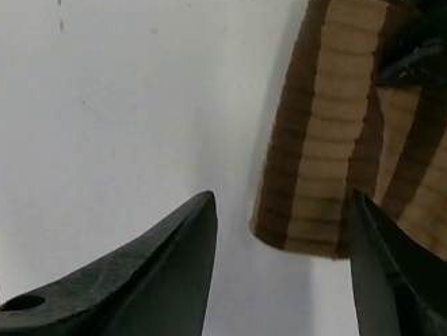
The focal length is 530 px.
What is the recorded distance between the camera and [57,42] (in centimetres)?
16.8

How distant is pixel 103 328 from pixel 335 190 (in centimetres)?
10.3

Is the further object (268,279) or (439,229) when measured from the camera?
(268,279)

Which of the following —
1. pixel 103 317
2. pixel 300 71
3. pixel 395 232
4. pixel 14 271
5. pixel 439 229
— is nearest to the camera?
pixel 103 317

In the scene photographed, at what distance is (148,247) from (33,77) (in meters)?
0.091

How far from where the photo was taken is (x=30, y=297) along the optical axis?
84 mm

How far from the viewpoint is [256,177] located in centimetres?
18.5

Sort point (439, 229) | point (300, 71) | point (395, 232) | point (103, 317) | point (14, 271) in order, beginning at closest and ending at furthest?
point (103, 317) < point (395, 232) < point (300, 71) < point (439, 229) < point (14, 271)

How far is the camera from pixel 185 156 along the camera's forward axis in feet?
0.598

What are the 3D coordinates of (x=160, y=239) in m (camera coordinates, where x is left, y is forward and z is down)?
(0.012, 0.110, 0.014)

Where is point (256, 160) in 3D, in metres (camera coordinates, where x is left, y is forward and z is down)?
(-0.012, 0.182, -0.003)

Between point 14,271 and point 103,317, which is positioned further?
point 14,271

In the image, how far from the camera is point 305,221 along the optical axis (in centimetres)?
16.5

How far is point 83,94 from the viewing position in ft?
0.572

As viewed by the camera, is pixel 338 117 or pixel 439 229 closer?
pixel 338 117

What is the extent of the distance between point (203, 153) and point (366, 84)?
0.197 feet

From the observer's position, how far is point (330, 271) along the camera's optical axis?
20.0 centimetres

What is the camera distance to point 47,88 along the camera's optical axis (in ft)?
0.571

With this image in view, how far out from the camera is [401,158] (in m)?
0.177

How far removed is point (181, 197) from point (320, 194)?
51 mm

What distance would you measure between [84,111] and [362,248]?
0.103 metres

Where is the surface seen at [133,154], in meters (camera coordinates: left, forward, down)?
(0.029, 0.182, -0.004)
